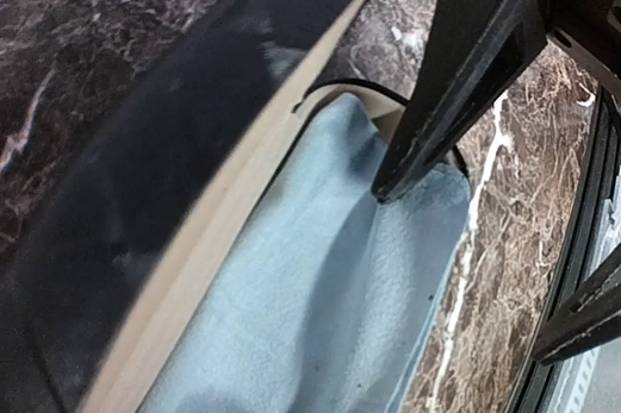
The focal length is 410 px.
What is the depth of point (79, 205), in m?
0.080
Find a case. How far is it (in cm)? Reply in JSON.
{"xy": [155, 154], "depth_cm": 9.3}
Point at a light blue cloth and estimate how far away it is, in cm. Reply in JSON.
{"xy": [321, 323], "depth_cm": 11.1}
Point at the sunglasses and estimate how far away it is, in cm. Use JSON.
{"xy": [358, 86], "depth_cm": 13.7}
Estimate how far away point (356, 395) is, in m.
0.099
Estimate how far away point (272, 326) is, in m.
0.106
